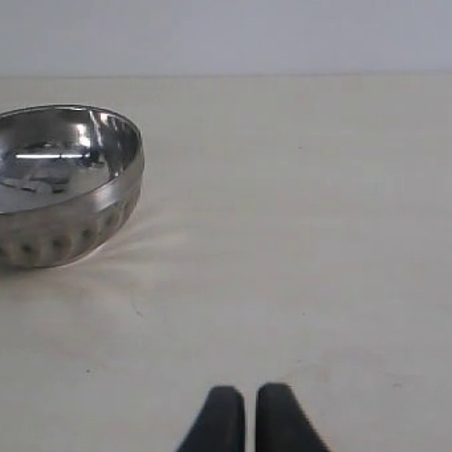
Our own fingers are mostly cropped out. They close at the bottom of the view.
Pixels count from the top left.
fingertip-to-smooth bowl at pixel (31,184) distance	39.5 cm.
